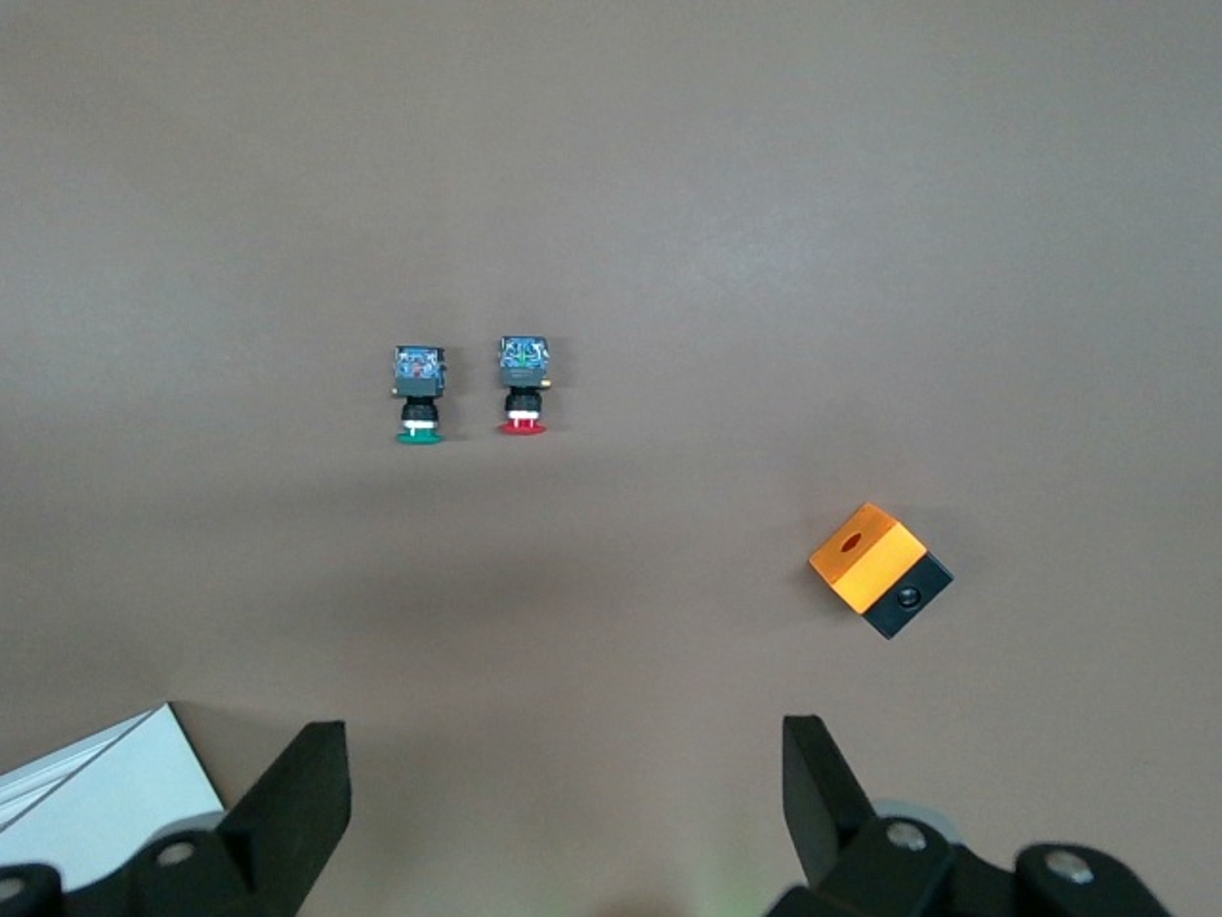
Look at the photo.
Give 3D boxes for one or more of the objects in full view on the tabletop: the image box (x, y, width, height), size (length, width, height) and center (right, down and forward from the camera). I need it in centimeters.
orange and black block: [810, 504, 143, 136]; [7.5, 7.1, 8.2]; [21.5, 8.6, 60.2] cm
small blue robot figurine: [391, 346, 54, 99]; [7.8, 3.8, 3.3]; [-15.7, -5.4, 61.4] cm
small blue robot figurine: [500, 336, 50, 100]; [7.8, 3.5, 2.8]; [-7.0, -6.1, 61.3] cm

